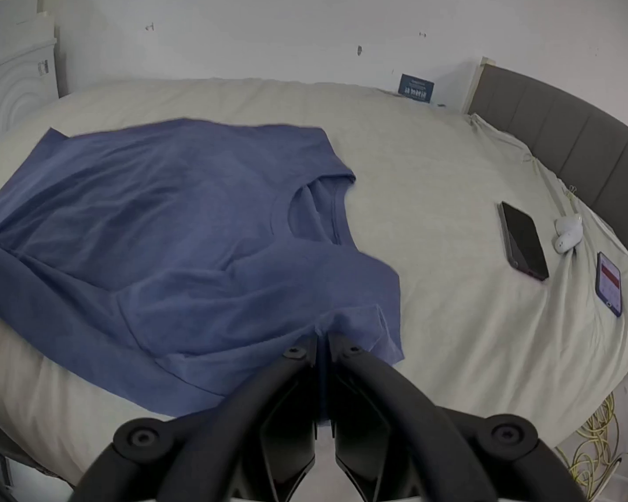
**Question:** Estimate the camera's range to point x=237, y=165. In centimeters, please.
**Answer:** Close to 30.2 centimeters.

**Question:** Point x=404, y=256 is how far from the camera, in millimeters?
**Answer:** 255 millimeters.

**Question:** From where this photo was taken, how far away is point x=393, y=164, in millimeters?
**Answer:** About 388 millimeters from the camera.

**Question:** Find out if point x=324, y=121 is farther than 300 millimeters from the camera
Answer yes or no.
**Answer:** Yes.

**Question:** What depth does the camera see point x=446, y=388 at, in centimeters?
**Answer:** About 16.2 centimeters.

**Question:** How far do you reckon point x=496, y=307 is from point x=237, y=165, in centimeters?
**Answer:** Approximately 35.2 centimeters.

